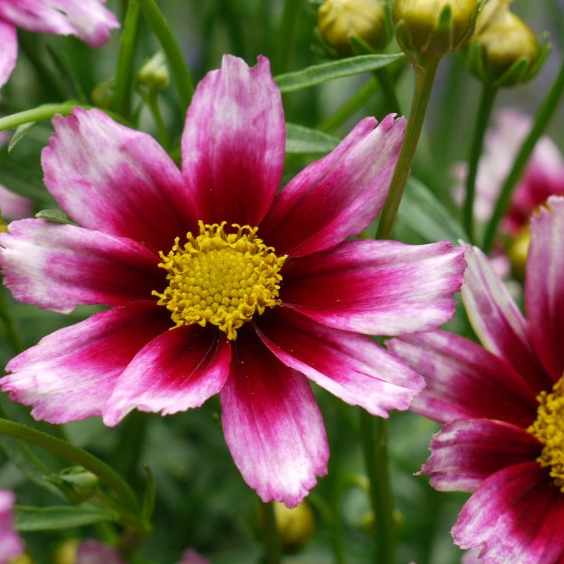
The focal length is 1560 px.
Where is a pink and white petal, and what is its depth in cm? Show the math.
Position in the image: (376, 285)
Opposite edges: (282, 289), (461, 282)
Span in pixels = sqrt((461 - 282)^2 + (289 - 282)^2) = 179 px
Physical span ≈ 1.7 cm
Distance from the camera = focal length * physical span / span in pixels = 1560 * 1.7 / 179 = 14.8 cm
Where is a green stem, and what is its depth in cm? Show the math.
Position in the image: (408, 144)
Opposite edges: (383, 237), (431, 59)
Span in pixels = sqrt((431 - 383)^2 + (237 - 59)^2) = 184 px
Physical span ≈ 1.7 cm
Distance from the camera = focal length * physical span / span in pixels = 1560 * 1.7 / 184 = 14.4 cm
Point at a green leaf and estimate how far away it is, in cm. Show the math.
Position in the image: (333, 70)
Opposite edges: (276, 83), (403, 54)
Span in pixels = sqrt((403 - 276)^2 + (83 - 54)^2) = 130 px
Physical span ≈ 1.3 cm
Distance from the camera = focal length * physical span / span in pixels = 1560 * 1.3 / 130 = 15.6 cm
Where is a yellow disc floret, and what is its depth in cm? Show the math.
Position in the image: (220, 277)
Opposite edges: (153, 293), (283, 261)
Span in pixels = sqrt((283 - 153)^2 + (293 - 261)^2) = 134 px
Physical span ≈ 1.3 cm
Distance from the camera = focal length * physical span / span in pixels = 1560 * 1.3 / 134 = 15.1 cm
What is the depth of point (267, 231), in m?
0.158
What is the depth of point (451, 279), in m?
0.142
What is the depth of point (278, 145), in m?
0.151
